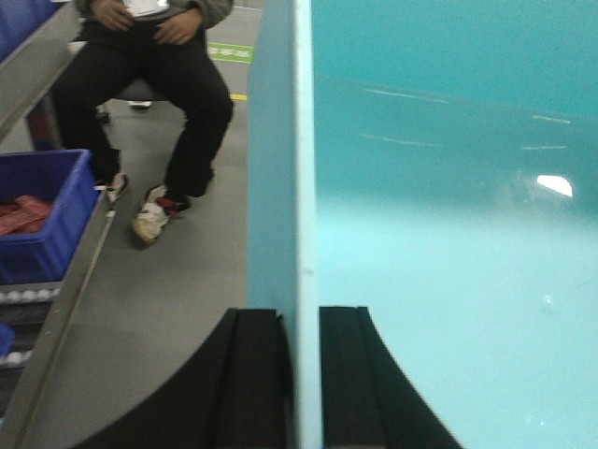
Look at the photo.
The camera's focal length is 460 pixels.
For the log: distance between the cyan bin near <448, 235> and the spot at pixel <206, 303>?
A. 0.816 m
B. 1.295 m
B.
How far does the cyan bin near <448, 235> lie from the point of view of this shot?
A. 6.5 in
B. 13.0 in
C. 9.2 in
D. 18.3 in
C.
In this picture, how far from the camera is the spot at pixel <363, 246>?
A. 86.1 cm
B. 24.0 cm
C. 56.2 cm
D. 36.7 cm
B.
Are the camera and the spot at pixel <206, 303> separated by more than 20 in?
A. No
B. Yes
B.
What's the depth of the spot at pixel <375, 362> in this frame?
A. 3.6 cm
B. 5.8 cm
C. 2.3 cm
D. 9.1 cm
D.
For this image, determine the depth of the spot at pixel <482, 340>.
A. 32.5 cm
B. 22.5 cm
B.
